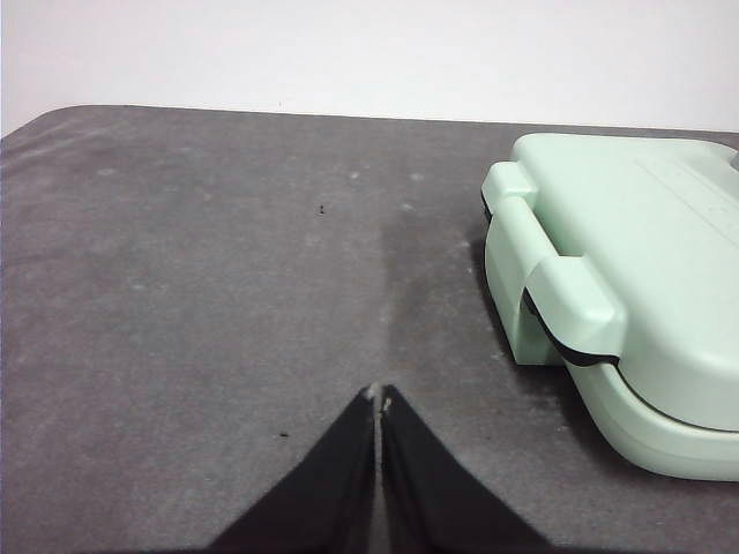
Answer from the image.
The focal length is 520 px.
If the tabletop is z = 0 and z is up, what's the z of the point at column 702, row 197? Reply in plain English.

It's 89 millimeters up.

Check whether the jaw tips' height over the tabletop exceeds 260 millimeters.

nope

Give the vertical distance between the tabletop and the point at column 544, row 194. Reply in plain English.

Its height is 79 millimeters.

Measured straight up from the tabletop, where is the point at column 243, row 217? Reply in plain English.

It's 0 millimeters up.

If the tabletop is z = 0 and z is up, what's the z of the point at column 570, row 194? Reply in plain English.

It's 86 millimeters up.

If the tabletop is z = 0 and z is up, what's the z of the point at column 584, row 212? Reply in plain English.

It's 87 millimeters up.

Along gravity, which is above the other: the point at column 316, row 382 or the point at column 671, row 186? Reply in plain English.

The point at column 671, row 186 is higher.

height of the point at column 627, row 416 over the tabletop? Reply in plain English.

It's 47 millimeters up.

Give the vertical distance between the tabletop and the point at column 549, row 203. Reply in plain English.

It's 79 millimeters up.

